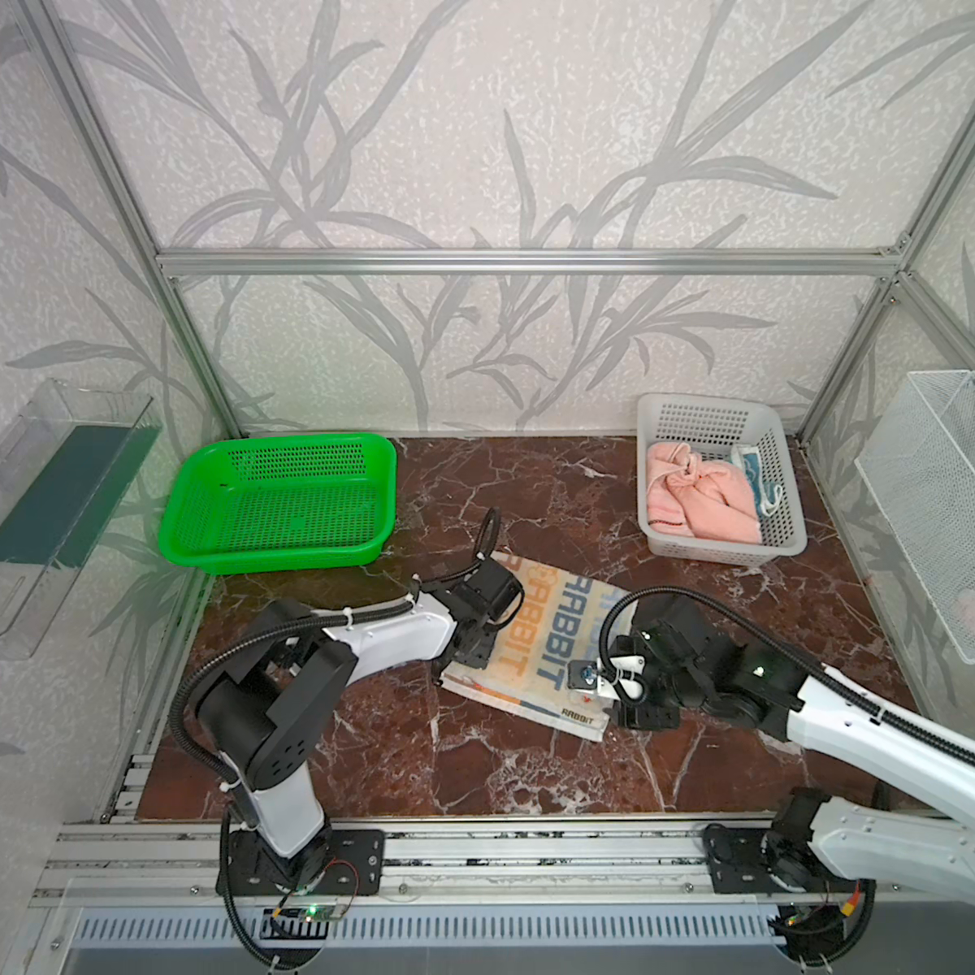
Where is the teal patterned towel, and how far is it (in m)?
(769, 497), 1.044 m
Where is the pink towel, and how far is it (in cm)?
(688, 496), 107.2 cm
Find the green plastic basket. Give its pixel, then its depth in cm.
(237, 502), 113.6 cm
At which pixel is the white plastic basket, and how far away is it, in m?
(714, 426), 1.196 m
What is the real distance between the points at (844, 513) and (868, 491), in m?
0.292
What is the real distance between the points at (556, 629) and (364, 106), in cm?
81.0
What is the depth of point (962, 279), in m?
0.878
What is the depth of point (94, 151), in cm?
81.5
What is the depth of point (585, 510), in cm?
112.3
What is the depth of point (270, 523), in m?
1.091
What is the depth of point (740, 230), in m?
0.959
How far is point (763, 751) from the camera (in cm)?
84.5
